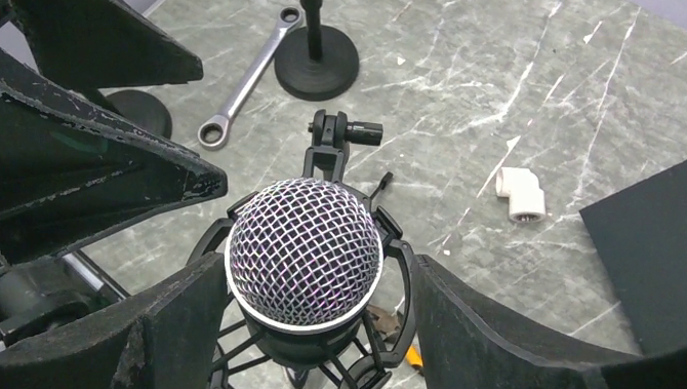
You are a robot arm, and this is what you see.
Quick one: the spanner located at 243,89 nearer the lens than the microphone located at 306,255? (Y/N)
N.
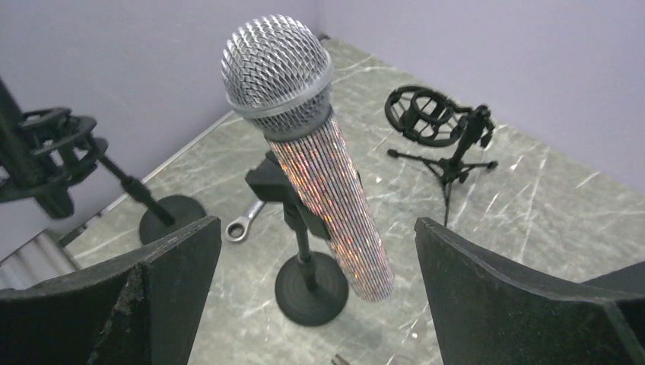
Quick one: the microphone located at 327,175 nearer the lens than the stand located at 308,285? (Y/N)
Y.
